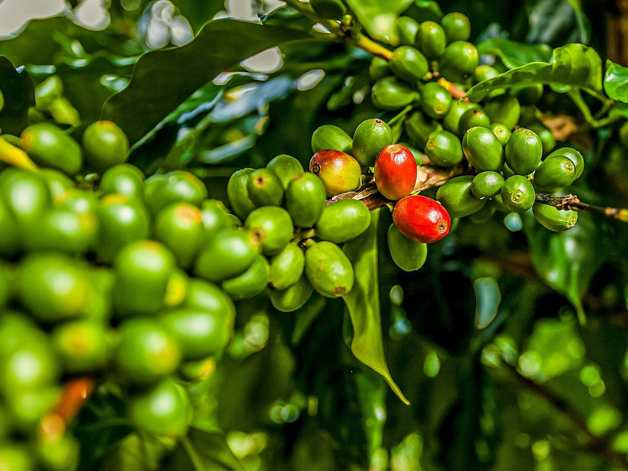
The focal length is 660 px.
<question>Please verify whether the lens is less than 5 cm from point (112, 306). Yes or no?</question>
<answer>No.</answer>
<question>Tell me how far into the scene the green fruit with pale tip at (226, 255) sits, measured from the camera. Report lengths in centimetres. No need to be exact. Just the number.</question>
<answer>14</answer>
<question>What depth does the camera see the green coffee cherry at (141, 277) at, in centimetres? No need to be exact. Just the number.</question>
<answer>12</answer>
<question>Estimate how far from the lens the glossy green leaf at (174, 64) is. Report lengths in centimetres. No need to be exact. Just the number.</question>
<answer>21</answer>
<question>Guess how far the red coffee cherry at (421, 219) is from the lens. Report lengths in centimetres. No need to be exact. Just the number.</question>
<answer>17</answer>
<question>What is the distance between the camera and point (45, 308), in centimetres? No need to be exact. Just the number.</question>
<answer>12</answer>
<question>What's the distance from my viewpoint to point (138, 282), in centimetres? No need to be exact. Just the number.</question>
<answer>12</answer>
